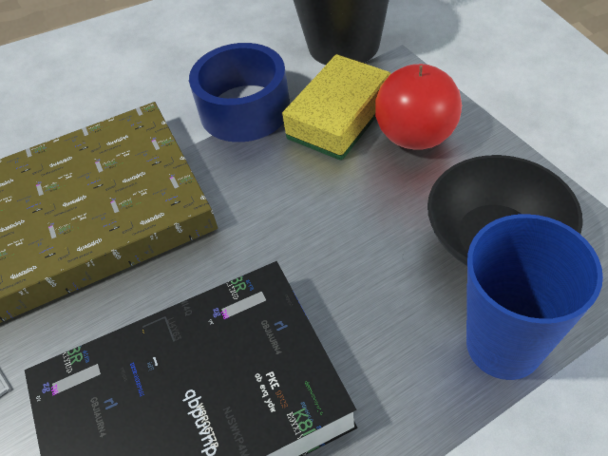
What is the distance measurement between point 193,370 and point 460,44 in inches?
18.16

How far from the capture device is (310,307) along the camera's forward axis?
1.595 feet

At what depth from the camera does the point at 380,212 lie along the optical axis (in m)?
0.537

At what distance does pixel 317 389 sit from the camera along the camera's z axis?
407 mm

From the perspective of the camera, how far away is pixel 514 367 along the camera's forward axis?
0.410 metres

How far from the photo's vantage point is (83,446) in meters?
0.399

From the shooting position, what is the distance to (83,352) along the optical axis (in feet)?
1.446

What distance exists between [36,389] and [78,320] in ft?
0.264

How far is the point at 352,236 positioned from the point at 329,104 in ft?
0.446

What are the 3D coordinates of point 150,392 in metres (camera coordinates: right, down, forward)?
(-0.104, 0.111, 0.417)

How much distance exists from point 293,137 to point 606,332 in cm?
32.4

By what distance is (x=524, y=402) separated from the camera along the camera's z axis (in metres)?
0.424

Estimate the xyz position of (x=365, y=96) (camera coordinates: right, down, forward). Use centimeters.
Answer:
(5.8, -12.5, 57.9)

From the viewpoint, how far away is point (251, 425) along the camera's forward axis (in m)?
0.397

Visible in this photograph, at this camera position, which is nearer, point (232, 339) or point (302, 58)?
point (232, 339)

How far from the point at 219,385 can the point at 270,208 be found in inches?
7.31

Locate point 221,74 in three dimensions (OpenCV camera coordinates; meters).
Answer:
(-0.085, -0.159, 0.637)

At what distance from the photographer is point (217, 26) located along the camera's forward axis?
72.9cm

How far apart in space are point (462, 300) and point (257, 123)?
0.258m
